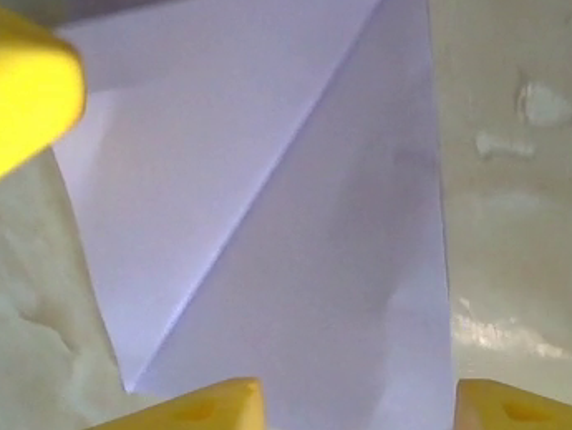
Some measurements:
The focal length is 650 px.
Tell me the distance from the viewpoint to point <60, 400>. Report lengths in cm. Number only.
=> 21.0
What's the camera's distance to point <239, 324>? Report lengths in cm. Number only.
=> 15.6
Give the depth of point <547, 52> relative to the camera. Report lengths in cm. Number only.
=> 9.9
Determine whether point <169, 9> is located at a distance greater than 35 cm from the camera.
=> No
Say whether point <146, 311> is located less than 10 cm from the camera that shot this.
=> No
